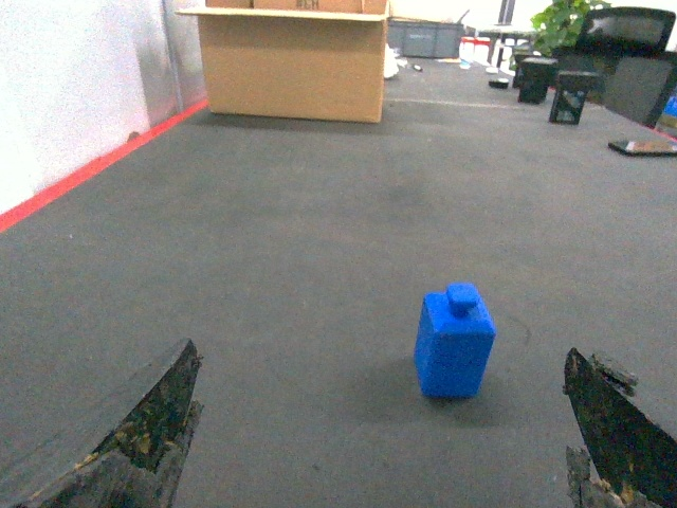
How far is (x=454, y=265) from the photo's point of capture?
519 millimetres

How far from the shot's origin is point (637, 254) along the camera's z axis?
558 mm

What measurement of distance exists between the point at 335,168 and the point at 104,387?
0.570 meters

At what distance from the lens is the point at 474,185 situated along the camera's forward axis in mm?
761

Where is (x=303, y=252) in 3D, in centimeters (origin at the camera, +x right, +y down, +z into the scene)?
(-5.5, -1.6, 53.2)

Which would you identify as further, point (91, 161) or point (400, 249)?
point (91, 161)

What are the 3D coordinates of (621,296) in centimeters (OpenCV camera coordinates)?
(30.4, 3.5, 47.2)

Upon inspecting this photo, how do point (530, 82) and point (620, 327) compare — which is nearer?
point (620, 327)

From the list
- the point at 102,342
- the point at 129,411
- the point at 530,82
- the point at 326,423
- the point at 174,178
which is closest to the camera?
the point at 129,411

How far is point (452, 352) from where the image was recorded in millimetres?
315

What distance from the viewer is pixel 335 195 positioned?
69.5 cm

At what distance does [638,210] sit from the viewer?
2.268 ft

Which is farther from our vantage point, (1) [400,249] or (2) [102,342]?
(1) [400,249]

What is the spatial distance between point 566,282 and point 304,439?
35.7 centimetres

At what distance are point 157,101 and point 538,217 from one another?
90.7 centimetres

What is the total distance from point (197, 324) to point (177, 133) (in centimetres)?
71.0

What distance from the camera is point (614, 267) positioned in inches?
20.79

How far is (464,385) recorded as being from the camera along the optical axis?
0.334 metres

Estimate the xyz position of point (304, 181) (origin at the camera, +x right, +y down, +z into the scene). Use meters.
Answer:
(-0.076, -0.146, 0.743)

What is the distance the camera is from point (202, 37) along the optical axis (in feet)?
3.358

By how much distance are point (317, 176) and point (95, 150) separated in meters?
0.432

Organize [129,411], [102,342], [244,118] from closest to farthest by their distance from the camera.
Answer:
[129,411] < [102,342] < [244,118]
